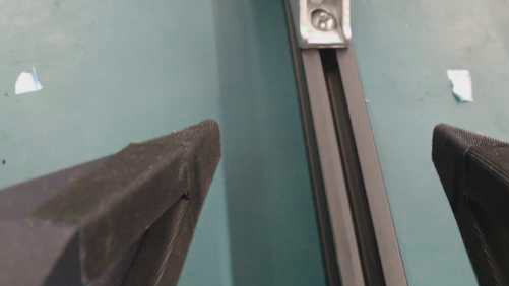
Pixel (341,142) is 3 cm above the work surface.
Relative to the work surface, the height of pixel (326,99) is 4 cm.
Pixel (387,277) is 4 cm above the work surface.
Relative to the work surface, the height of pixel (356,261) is 4 cm.
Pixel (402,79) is 0 cm above the work surface.
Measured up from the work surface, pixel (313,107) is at 4 cm.
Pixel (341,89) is 3 cm above the work surface.
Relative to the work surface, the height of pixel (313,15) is 4 cm.
